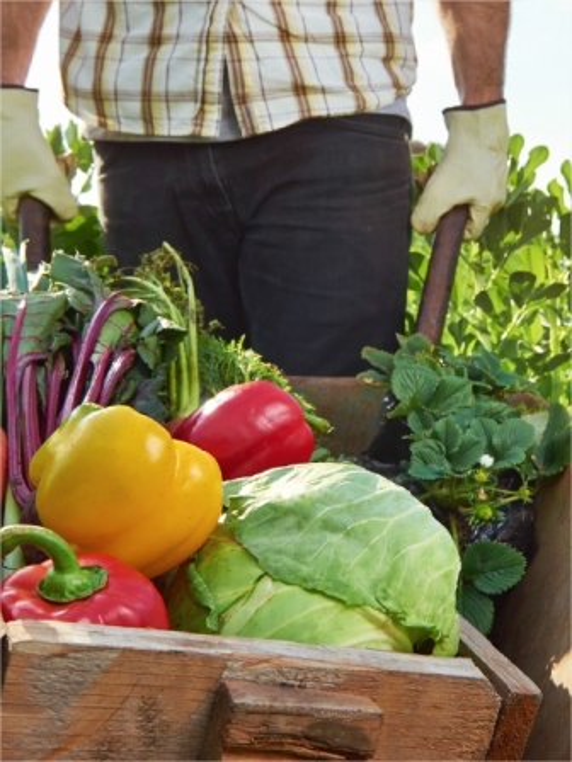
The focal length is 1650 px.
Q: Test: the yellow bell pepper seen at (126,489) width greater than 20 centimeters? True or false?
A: False.
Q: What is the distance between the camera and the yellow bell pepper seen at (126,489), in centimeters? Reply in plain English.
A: The depth of the yellow bell pepper seen at (126,489) is 106.4 centimeters.
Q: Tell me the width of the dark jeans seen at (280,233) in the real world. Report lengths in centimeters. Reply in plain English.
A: The physical width of the dark jeans seen at (280,233) comes out to 34.1 centimeters.
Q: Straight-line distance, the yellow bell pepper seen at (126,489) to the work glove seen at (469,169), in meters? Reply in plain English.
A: The vector from the yellow bell pepper seen at (126,489) to the work glove seen at (469,169) has a length of 0.858 meters.
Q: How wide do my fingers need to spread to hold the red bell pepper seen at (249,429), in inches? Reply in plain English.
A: The true width of the red bell pepper seen at (249,429) is 2.8 inches.
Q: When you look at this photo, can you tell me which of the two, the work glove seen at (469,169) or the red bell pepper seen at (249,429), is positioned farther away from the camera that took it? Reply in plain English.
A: Between the work glove seen at (469,169) and the red bell pepper seen at (249,429), the more distant from the lens is the work glove.
